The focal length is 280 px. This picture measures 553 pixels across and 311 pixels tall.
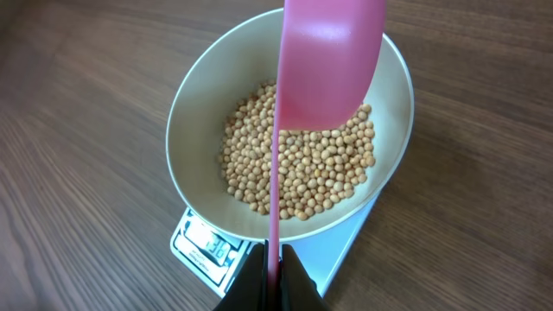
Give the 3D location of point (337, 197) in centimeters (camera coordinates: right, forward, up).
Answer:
(4.7, 20.5, -3.1)

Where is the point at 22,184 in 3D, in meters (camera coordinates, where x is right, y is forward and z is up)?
(-0.382, 0.422, -0.045)

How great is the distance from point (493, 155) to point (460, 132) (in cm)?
3.0

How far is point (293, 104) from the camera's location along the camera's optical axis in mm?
112

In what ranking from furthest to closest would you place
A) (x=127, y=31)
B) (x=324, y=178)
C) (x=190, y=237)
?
(x=127, y=31), (x=190, y=237), (x=324, y=178)

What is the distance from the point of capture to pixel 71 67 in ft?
1.573

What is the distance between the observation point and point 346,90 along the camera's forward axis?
0.358ft

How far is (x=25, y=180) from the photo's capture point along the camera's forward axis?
42.3cm

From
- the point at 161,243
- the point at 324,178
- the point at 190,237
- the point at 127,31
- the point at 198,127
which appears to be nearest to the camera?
the point at 324,178

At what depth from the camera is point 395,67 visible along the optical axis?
0.553 feet

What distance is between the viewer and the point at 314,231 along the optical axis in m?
0.147

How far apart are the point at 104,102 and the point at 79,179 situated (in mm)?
118

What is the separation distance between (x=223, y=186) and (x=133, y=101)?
0.247 metres

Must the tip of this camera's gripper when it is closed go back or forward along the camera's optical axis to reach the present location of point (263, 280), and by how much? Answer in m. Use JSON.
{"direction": "back", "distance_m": 0.026}

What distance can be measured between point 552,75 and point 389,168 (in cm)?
19.0

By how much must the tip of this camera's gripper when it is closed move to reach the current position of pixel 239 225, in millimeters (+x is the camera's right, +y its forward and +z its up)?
(-22, 90, -11)

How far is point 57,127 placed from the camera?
43.7cm

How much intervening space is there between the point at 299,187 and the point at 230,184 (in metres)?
0.058

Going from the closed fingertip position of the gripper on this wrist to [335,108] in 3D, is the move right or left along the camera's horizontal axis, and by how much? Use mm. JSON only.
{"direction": "right", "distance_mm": 26}

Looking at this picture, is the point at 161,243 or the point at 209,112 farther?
the point at 161,243

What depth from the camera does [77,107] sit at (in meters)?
0.435

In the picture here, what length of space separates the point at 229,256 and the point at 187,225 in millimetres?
57

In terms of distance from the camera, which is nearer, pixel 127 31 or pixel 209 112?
pixel 209 112

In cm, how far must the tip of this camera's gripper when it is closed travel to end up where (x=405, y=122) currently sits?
11.0

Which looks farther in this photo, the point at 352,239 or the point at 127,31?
the point at 127,31

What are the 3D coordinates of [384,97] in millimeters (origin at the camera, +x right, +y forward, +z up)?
(77, 196, 40)

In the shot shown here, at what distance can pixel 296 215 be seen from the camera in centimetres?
21.1
